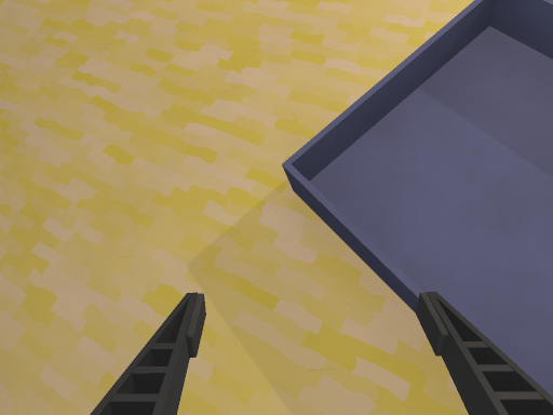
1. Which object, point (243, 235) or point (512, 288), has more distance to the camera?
point (243, 235)
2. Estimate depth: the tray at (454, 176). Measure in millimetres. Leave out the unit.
258
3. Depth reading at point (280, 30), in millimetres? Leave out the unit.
349
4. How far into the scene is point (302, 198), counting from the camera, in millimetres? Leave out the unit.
272
